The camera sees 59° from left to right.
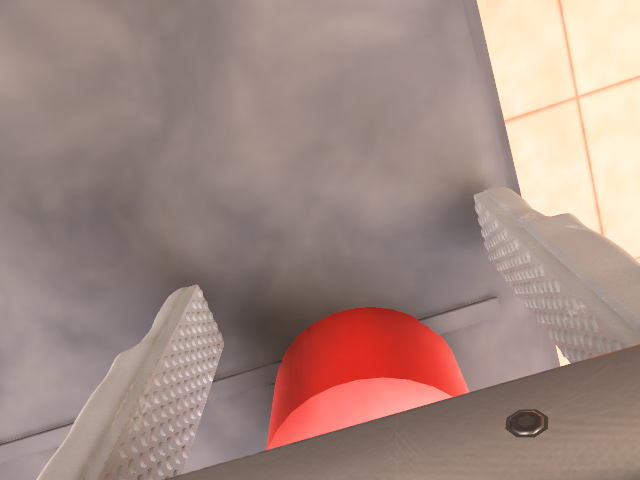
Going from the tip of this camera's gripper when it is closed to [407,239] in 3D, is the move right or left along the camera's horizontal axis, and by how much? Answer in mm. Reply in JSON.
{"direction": "right", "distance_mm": 22}

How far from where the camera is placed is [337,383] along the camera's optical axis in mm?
160

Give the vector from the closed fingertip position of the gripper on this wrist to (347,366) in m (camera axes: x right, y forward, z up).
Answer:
(0.001, -0.018, -0.027)

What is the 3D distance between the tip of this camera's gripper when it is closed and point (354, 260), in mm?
12

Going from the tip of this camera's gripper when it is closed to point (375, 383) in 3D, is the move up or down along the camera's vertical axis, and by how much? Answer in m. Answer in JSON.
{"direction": "down", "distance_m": 0.030}

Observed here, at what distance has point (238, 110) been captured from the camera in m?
0.179

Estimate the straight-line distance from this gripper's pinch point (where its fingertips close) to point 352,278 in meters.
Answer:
0.013

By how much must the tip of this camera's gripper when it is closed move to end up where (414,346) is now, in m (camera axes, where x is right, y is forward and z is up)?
(0.023, -0.006, -0.023)

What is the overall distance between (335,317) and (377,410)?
0.161 feet

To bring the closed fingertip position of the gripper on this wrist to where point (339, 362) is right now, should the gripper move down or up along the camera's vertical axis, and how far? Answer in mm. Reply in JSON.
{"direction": "down", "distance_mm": 27}

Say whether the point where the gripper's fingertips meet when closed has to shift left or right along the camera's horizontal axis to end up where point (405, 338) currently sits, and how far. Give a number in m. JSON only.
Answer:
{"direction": "right", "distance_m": 0.020}

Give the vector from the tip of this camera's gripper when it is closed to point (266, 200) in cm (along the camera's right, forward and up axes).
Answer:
(-2.5, 0.3, 2.4)

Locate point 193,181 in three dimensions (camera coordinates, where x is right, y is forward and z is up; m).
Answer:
(-0.042, 0.186, 0.019)

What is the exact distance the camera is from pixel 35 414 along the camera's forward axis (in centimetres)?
21.7

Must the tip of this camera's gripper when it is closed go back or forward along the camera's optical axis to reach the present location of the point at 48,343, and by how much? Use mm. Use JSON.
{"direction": "forward", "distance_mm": 21}

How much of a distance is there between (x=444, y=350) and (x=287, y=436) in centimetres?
6.3

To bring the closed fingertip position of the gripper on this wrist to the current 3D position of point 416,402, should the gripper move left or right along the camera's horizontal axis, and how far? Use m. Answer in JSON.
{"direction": "right", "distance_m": 0.019}

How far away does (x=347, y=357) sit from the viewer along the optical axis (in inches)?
6.76

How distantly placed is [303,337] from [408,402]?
54 mm

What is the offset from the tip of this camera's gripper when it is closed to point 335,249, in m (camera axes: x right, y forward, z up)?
(-0.002, 0.009, 0.007)
